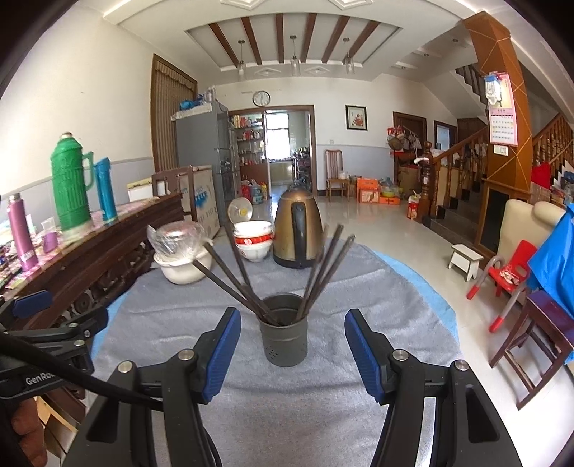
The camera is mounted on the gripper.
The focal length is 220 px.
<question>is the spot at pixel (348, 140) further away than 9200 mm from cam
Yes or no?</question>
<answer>No.</answer>
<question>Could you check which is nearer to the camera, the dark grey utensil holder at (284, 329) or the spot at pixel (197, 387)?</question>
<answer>spot at pixel (197, 387)</answer>
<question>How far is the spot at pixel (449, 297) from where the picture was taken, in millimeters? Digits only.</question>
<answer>1288</answer>
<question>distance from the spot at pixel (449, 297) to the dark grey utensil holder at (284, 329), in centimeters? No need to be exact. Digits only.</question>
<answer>156</answer>
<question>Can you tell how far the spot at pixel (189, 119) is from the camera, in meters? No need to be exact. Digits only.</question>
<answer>2.39</answer>
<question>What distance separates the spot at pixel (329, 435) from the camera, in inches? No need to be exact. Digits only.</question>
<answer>8</answer>
